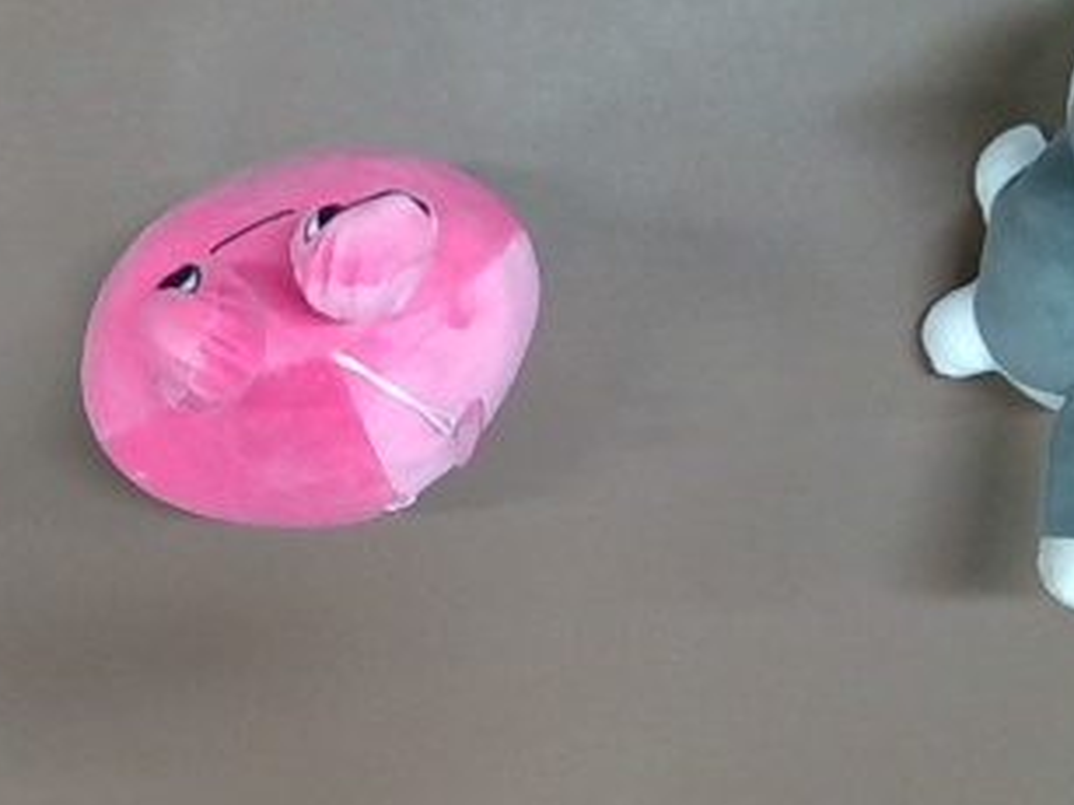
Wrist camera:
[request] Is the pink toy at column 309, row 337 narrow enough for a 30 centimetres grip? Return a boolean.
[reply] True
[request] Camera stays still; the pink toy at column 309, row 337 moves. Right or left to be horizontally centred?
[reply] Right.
